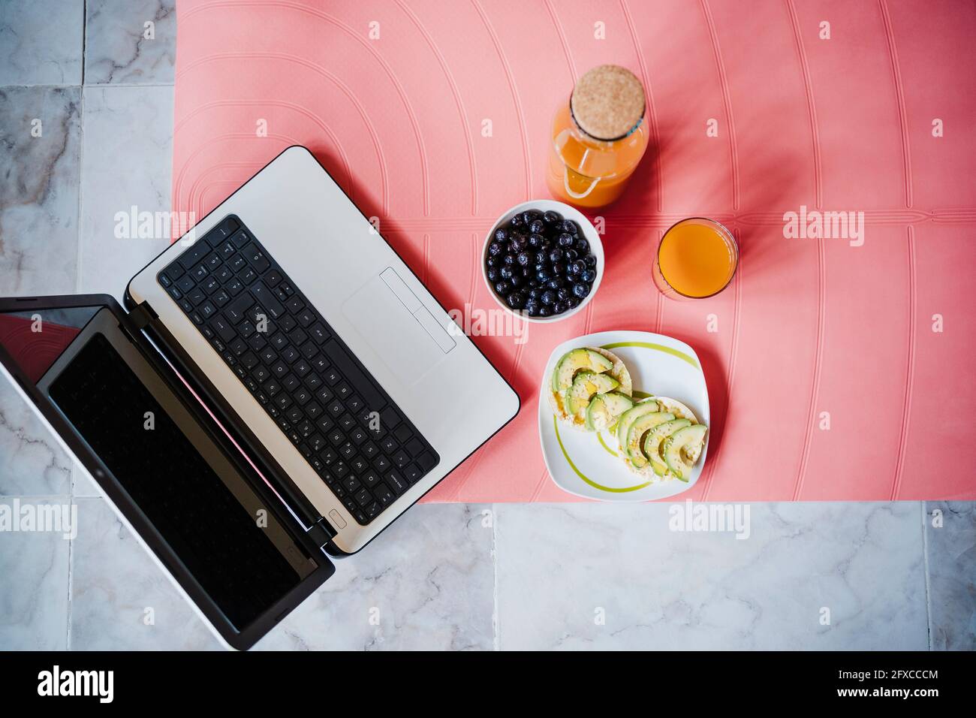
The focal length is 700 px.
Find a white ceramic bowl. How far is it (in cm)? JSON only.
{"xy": [565, 215], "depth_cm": 74.6}
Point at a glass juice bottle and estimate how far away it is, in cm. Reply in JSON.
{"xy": [597, 138], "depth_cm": 65.9}
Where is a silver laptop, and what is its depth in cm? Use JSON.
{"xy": [321, 351], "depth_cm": 77.4}
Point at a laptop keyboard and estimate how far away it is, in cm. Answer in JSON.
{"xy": [299, 369], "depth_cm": 77.2}
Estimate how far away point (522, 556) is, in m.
0.969
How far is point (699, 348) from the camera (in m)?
0.803
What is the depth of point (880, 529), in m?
0.946
